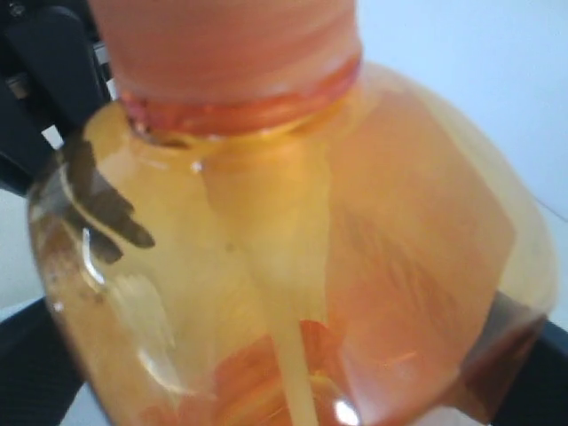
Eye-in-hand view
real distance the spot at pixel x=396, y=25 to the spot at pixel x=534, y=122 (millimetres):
182
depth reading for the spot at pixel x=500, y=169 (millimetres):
367
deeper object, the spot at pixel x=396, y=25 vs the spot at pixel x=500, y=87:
spot at pixel x=396, y=25
